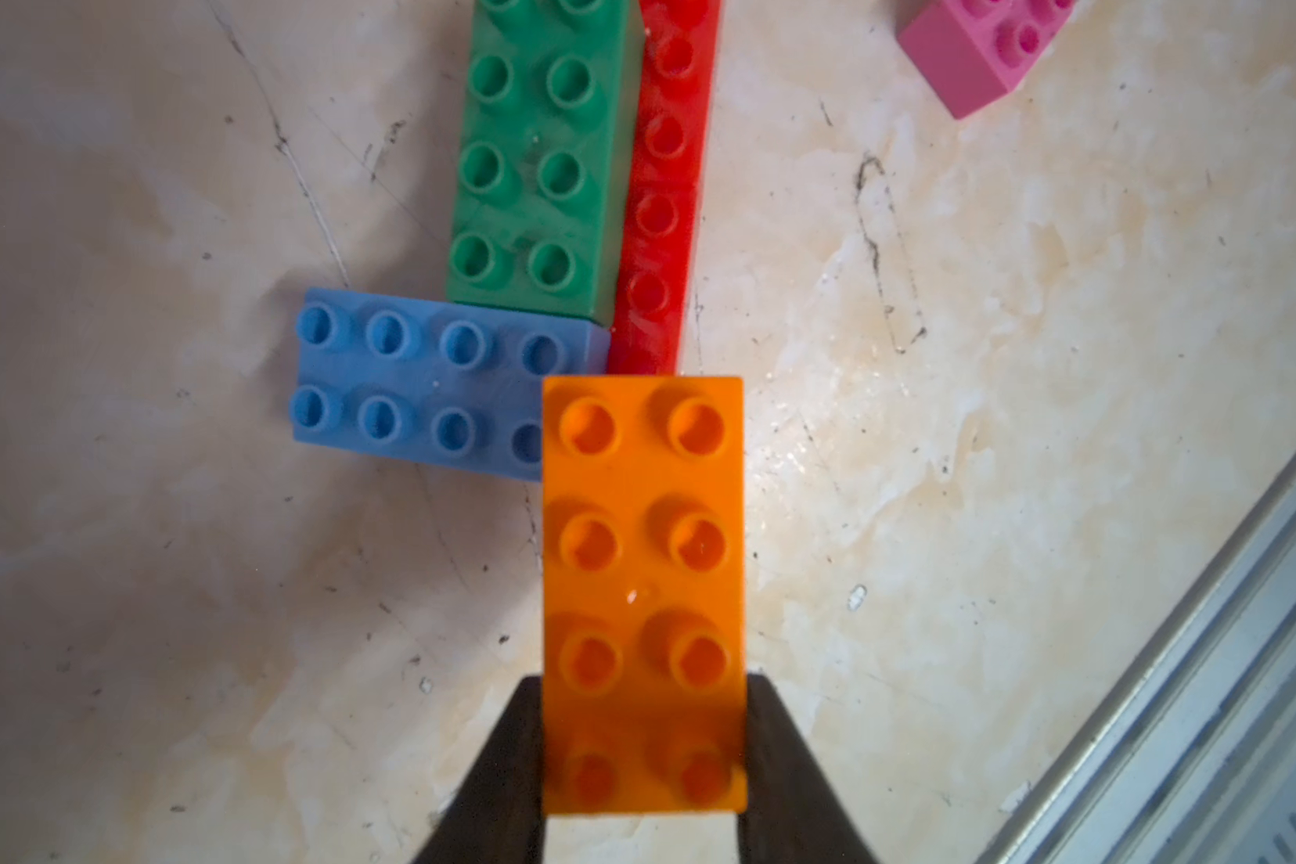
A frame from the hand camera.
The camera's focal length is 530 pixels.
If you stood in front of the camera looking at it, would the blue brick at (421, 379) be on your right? yes
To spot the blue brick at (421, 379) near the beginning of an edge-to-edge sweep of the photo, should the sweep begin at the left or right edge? left
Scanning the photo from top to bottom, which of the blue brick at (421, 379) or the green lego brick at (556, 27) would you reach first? the green lego brick
